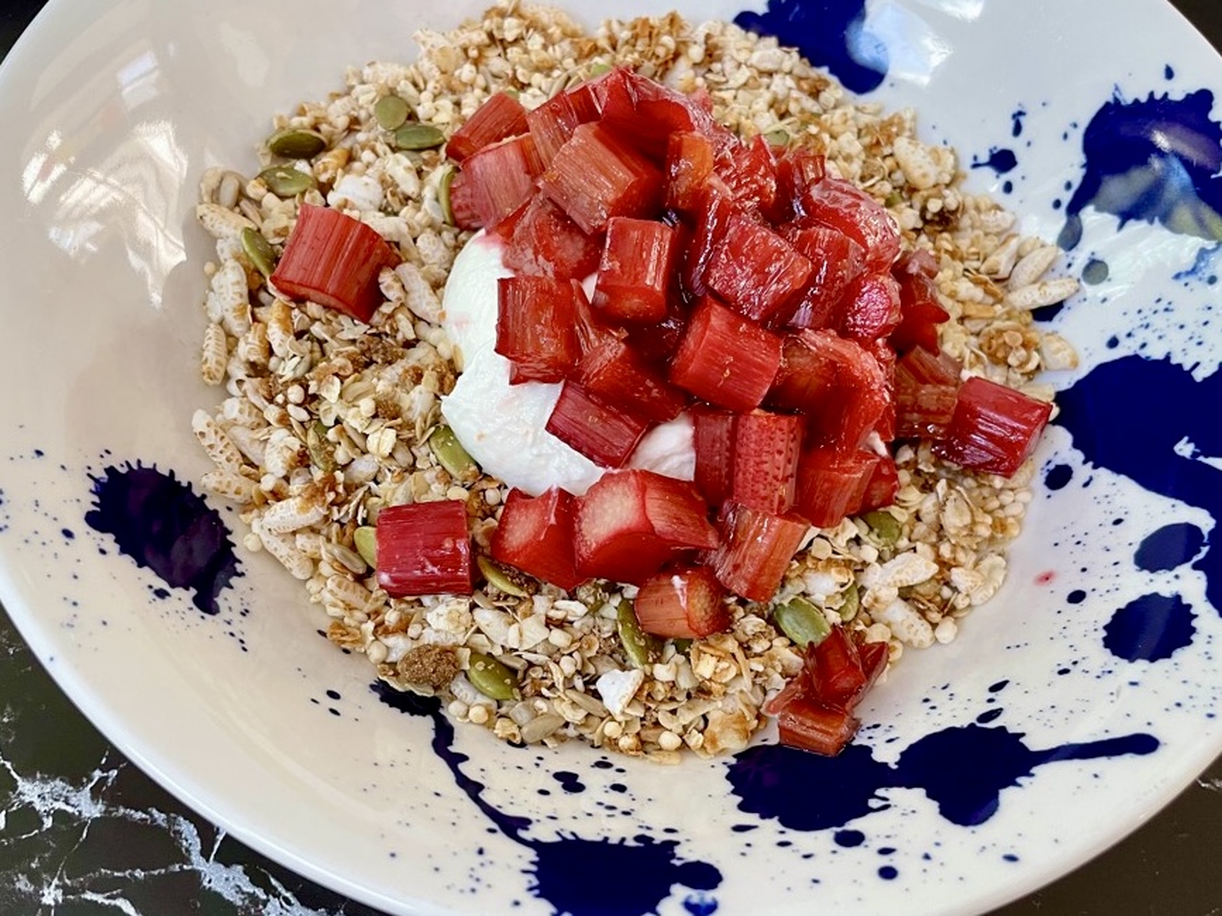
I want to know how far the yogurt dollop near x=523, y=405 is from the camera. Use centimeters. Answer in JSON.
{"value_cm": 31.0}
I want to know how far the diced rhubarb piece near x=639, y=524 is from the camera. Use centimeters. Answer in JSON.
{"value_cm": 29.3}
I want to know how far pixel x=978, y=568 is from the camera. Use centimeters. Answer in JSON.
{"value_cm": 31.7}
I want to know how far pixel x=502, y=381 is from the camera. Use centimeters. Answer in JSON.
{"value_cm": 31.1}
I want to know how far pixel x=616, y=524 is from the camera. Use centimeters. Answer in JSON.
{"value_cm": 29.5}
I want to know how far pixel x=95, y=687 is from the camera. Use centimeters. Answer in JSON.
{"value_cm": 26.5}
